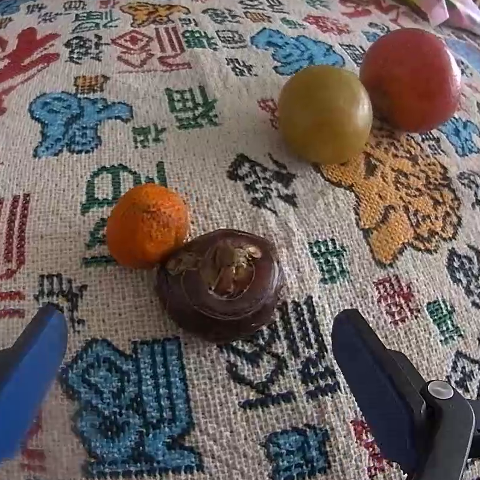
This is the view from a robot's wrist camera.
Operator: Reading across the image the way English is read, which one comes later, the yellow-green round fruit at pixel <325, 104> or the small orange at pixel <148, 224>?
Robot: the yellow-green round fruit
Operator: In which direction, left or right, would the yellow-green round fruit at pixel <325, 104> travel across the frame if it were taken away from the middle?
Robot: right
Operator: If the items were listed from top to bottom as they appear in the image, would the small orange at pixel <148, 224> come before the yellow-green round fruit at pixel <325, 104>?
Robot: no
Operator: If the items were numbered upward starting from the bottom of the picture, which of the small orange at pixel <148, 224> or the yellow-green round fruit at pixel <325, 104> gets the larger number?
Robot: the yellow-green round fruit
